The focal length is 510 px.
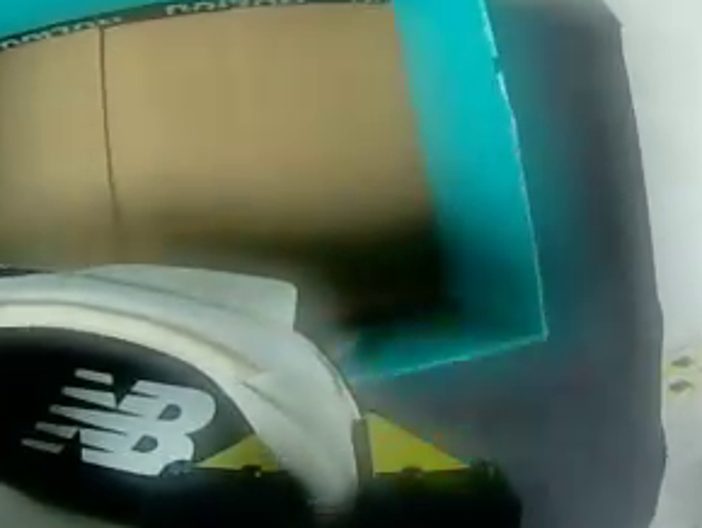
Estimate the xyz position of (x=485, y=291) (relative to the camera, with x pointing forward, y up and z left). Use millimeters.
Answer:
(343, -20, -92)

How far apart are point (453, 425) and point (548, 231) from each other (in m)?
0.195

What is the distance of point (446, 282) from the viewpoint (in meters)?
0.415

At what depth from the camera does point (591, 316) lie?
460 mm

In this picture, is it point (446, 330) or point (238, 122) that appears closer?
point (446, 330)

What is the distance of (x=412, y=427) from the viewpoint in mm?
431

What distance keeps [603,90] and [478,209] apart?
25.3cm

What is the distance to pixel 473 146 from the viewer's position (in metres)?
0.322

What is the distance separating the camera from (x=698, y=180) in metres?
1.392

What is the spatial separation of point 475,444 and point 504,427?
32mm

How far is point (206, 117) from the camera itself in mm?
380

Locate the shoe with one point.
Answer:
(18, 420)

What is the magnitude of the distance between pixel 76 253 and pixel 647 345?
556 mm

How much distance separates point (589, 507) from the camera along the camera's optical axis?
47.6 centimetres

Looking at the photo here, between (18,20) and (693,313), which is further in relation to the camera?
(693,313)

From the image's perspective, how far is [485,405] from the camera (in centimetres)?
44.3

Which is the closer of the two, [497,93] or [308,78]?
[497,93]

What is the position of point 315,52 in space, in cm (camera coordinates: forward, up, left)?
(39.2, 17.3, 2.8)
